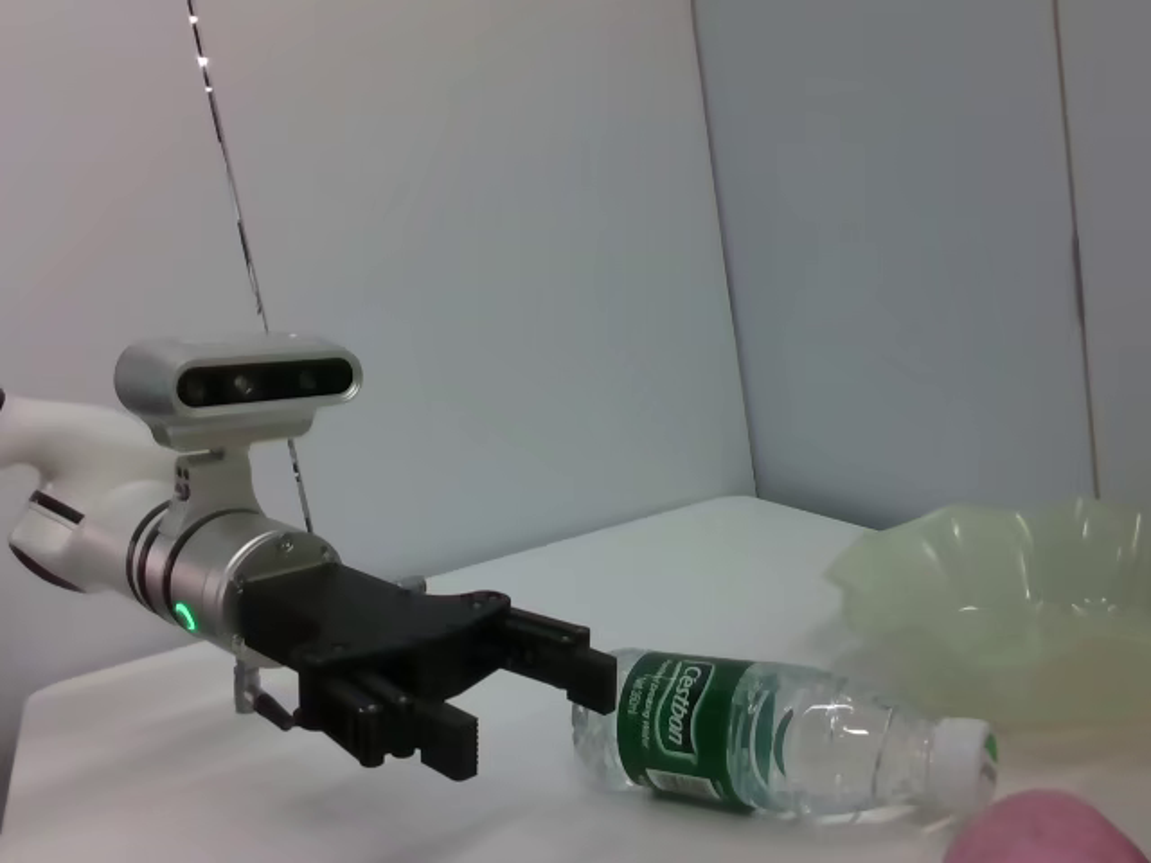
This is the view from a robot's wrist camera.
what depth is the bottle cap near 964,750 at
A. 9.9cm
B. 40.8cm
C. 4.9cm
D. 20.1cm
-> B
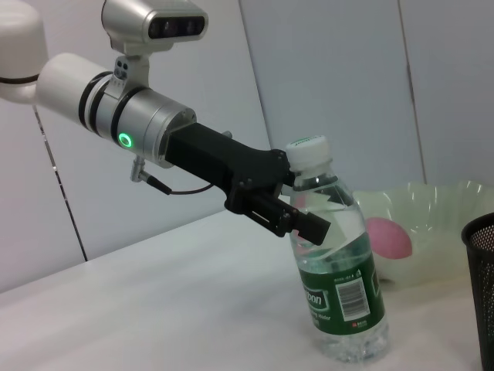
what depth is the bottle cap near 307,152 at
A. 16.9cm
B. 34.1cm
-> B
